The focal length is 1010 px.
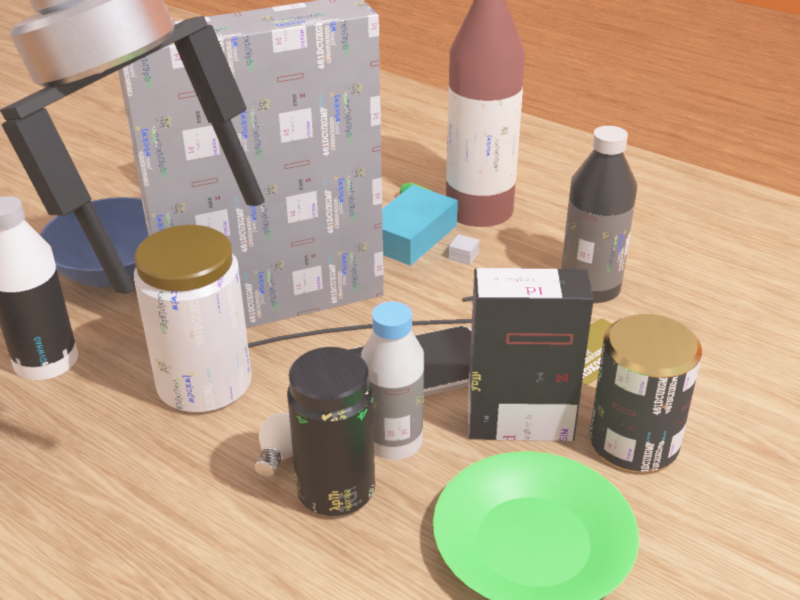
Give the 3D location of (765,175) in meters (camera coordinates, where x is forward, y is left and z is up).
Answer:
(2.687, -0.969, 0.330)

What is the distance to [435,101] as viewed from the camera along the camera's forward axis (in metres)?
1.345

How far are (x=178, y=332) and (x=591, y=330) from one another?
0.387 m

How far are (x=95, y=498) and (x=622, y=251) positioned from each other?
0.522 meters

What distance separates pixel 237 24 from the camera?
81.4 cm

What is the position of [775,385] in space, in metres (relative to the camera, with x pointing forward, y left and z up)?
(0.896, -0.332, -0.076)

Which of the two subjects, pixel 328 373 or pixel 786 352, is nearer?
pixel 328 373

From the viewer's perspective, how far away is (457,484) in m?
0.779

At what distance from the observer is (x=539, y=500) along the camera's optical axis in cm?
78.6

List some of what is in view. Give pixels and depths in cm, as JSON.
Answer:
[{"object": "jar", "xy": [332, 430], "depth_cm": 71.7}, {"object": "block", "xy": [464, 249], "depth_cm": 103.8}]

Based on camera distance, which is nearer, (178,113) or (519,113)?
(178,113)

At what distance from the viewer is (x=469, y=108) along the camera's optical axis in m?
1.021

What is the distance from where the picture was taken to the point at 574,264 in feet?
3.203

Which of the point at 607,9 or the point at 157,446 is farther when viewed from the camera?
the point at 607,9

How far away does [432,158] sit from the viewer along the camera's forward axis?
1223 millimetres

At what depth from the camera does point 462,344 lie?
93.0 cm

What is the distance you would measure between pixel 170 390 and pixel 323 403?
20.7cm

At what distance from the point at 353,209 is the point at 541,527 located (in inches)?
13.34
